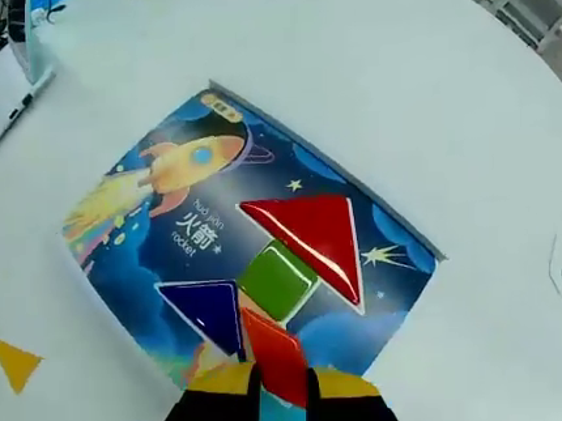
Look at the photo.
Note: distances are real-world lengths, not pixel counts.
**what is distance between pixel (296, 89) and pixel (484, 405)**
Roughly 0.307 meters.

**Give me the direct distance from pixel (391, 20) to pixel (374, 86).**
Estimated: 0.171 meters.

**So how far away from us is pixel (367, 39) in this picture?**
Its depth is about 0.258 meters.

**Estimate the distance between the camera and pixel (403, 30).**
0.280 meters, roughly.

